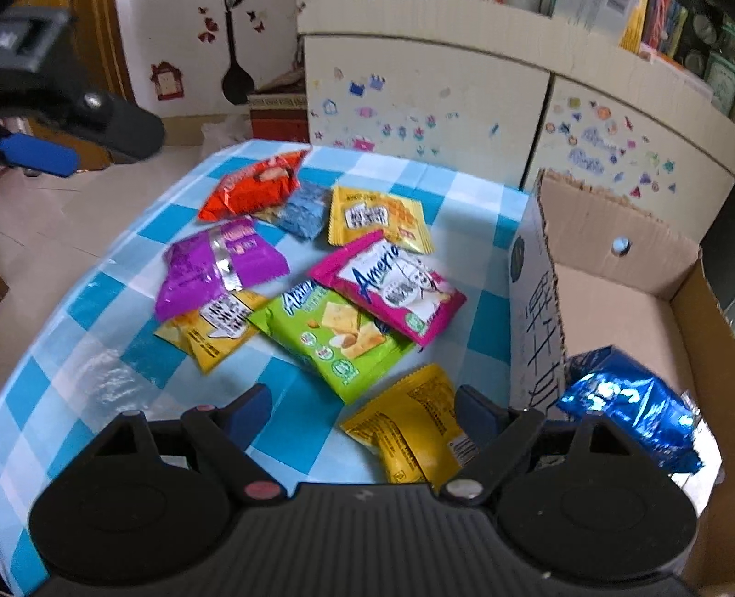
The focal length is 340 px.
- Camera-to-point (337, 228) range?
- 0.251 m
- How much distance lies between point (267, 25) and point (83, 261), point to point?
- 0.785 m
- farther from camera: point (343, 338) or point (267, 25)?
- Point (267, 25)
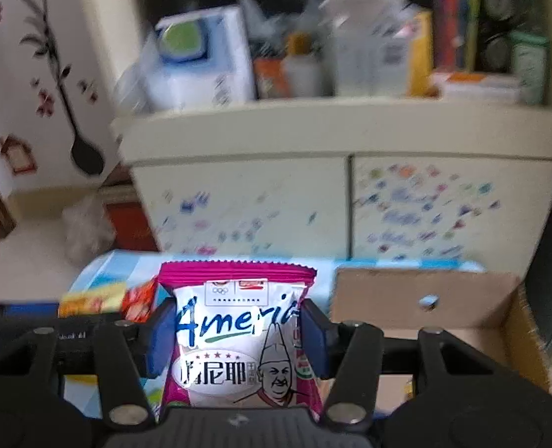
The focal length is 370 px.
- Camera-to-point (477, 286) range?
- 0.307 m
- How much distance lies between point (477, 286) and point (222, 302), point to point?
- 0.275 m
- farther from camera: point (365, 257) or point (222, 302)?
- Point (365, 257)
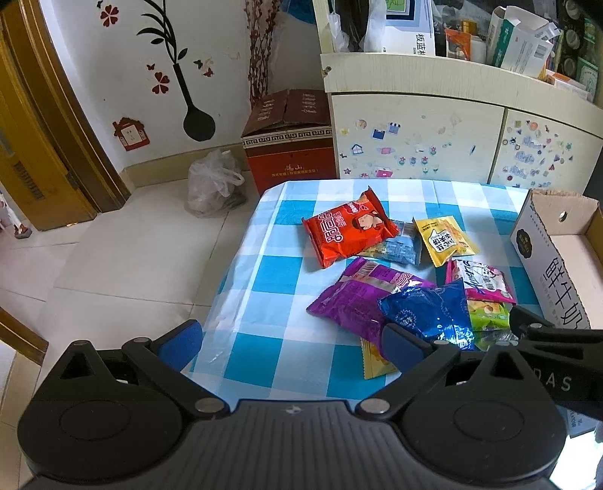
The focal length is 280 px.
- Camera-to-point (238, 242) range?
- 0.775 m
- How much distance lies between point (361, 214) and point (519, 158), point to point?
- 0.303 m
- farther from camera: point (239, 89) or point (519, 158)?
- Point (239, 89)
